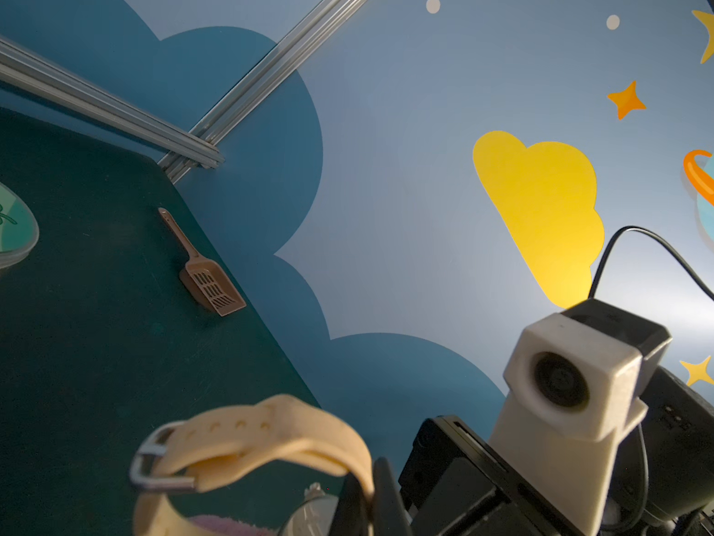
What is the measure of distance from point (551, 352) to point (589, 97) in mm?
614

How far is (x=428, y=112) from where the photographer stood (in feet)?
1.899

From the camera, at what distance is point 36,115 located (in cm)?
43.3

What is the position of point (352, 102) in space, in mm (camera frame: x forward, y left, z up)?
(599, 8, 286)

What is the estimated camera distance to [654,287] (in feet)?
1.766

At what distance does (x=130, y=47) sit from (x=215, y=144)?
0.200 m

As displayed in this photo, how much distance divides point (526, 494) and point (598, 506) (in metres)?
0.027

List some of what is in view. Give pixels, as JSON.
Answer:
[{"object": "silver case", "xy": [309, 515]}]

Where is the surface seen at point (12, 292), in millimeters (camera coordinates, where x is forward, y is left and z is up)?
(291, 313, -21)

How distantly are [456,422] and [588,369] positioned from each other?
0.087m

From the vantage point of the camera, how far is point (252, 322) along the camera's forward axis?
22.95 inches

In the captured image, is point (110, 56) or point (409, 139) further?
point (409, 139)

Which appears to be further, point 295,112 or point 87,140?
point 295,112

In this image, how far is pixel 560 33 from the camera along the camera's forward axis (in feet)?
1.762

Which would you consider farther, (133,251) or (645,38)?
(645,38)

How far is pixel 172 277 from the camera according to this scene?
1.550ft

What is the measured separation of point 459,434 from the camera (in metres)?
0.156

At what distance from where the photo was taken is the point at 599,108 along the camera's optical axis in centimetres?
53.5
